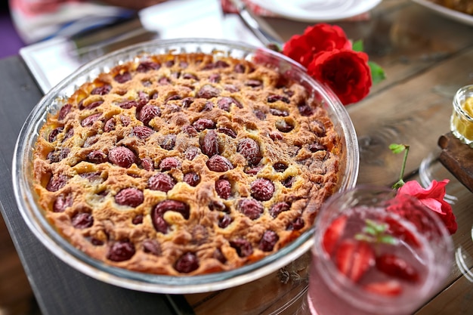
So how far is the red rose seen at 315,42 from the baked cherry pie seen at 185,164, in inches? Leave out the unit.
7

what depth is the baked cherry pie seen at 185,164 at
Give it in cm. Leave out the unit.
59

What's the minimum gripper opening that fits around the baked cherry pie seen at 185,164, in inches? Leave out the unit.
10

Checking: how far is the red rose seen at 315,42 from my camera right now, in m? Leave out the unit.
0.68

